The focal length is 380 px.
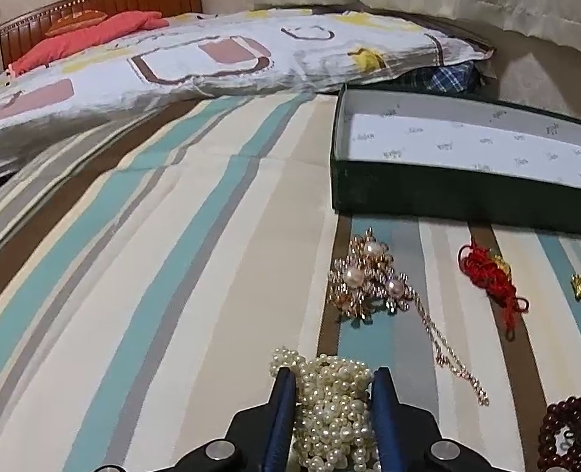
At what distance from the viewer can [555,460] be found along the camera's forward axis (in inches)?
3.55

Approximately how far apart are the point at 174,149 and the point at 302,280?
0.216 meters

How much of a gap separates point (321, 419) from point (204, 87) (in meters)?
0.584

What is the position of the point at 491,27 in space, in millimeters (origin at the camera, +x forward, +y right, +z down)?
(857, 551, -637)

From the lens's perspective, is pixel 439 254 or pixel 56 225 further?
pixel 56 225

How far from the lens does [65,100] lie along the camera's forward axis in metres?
0.491

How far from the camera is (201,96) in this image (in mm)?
577

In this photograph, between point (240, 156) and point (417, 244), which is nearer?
point (417, 244)

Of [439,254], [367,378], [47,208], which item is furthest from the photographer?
[47,208]

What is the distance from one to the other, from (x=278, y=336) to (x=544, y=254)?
0.555 feet

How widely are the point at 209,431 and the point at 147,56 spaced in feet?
2.382

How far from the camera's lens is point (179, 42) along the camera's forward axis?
75.6cm

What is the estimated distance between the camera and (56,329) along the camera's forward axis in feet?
0.550

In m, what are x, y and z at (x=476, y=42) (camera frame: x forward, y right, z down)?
(0.894, 0.512, -0.587)

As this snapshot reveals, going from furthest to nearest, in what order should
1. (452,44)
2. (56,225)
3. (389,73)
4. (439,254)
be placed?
(452,44), (389,73), (56,225), (439,254)

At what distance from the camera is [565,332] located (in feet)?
0.475

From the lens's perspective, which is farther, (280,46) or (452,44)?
(452,44)

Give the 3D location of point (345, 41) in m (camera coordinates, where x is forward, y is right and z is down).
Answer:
(0.777, 0.112, -0.454)

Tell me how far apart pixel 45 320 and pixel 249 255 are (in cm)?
12.4

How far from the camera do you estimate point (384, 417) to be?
3.20 inches

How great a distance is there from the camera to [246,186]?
269 millimetres

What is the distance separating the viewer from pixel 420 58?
2.625ft

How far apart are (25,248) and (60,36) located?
2058 mm
